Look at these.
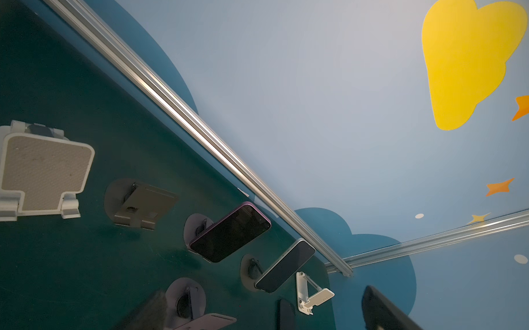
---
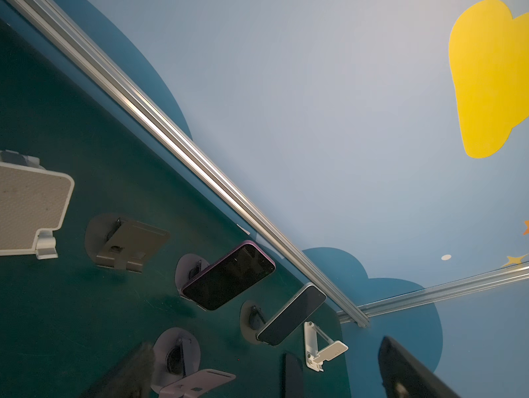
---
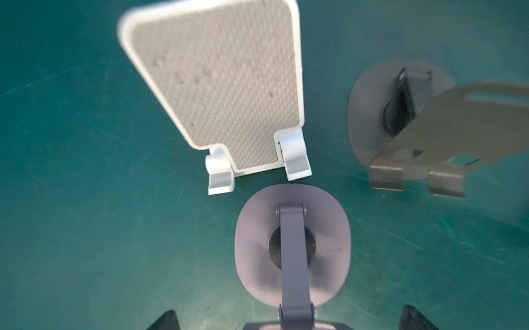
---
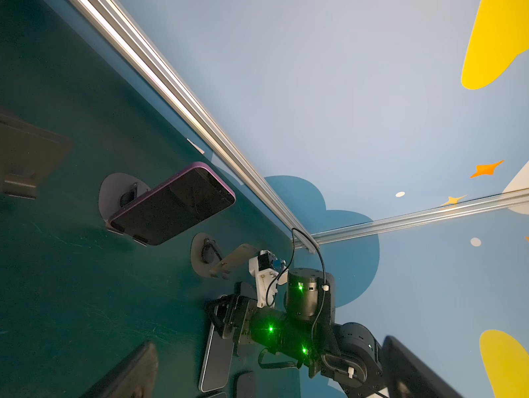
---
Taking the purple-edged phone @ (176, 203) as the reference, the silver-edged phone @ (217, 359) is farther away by 4.9 inches.
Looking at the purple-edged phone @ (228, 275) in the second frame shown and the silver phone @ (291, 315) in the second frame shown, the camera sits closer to the purple-edged phone.
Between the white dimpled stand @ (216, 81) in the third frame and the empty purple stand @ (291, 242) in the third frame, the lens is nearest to the white dimpled stand.
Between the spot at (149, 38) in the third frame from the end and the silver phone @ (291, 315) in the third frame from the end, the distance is 19.0 inches.
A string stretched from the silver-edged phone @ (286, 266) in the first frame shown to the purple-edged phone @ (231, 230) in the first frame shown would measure 6.4 inches.
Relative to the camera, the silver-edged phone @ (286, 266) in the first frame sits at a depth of 15.7 inches.
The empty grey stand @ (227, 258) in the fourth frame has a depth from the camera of 14.8 inches.
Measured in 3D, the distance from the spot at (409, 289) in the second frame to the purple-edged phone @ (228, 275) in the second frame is 27.6 inches.
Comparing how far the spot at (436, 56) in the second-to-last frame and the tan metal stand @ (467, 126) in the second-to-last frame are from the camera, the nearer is the tan metal stand @ (467, 126) in the second-to-last frame.
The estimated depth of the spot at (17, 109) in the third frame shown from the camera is 7.9 inches.
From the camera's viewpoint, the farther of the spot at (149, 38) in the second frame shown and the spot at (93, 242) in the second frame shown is the spot at (149, 38) in the second frame shown.
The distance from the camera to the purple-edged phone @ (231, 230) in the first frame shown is 12.8 inches.
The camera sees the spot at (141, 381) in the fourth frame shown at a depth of 2.9 inches.
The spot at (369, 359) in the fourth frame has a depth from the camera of 10.3 inches.
